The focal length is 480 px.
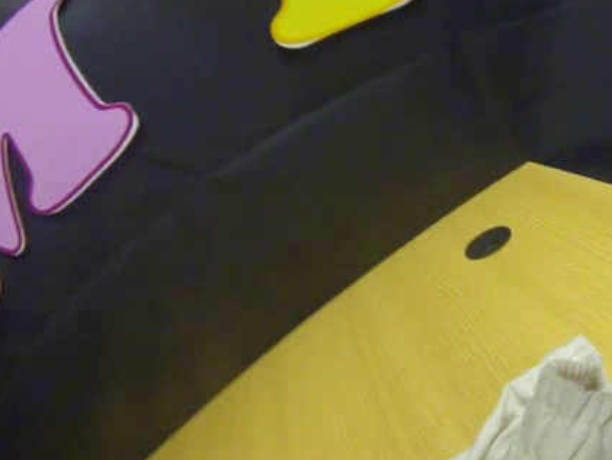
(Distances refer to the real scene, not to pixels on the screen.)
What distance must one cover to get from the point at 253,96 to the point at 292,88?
0.144 ft

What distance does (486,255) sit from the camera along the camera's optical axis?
0.454 metres

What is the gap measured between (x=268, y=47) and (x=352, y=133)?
0.514 ft

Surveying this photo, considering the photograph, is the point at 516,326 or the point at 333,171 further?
the point at 333,171

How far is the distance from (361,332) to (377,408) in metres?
0.137

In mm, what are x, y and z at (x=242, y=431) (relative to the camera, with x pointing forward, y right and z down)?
(492, -93, 242)

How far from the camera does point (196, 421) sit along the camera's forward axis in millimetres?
599

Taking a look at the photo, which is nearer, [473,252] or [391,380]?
[391,380]

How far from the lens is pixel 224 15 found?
453 millimetres

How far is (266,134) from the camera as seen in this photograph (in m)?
0.520

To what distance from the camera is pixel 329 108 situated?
52.3 centimetres

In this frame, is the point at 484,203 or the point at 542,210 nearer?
the point at 542,210

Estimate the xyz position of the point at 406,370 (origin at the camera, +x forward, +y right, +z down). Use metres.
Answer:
(0.381, 0.082, 0.137)

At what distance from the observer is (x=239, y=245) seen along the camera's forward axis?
56.4 cm

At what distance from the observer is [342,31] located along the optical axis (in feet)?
1.591

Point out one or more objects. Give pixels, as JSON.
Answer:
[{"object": "gathered waist", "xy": [573, 437]}]

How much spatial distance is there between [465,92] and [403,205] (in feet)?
0.595

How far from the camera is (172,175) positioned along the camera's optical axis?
51.2 centimetres
